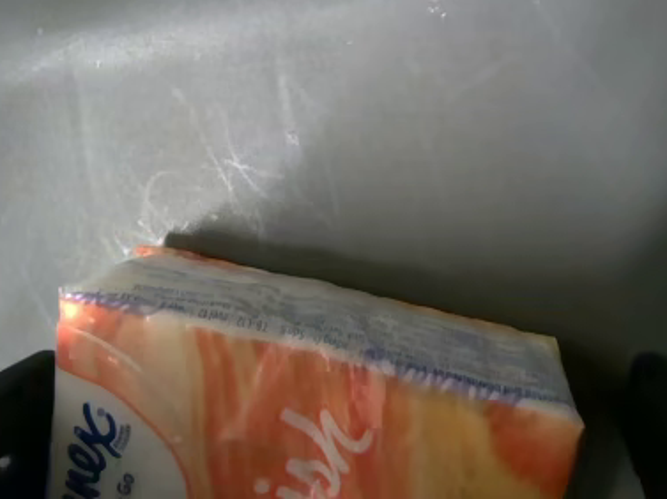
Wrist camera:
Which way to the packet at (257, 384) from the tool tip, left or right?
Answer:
Left.
